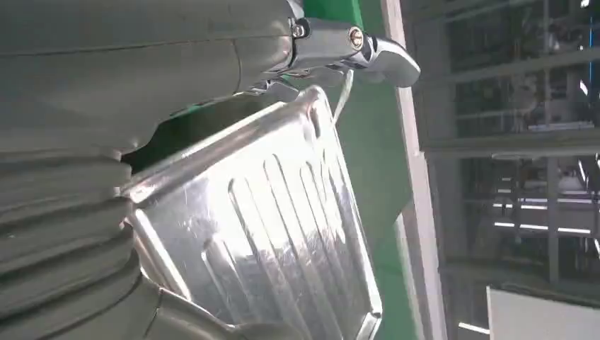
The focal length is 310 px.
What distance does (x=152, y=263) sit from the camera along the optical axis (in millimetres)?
189
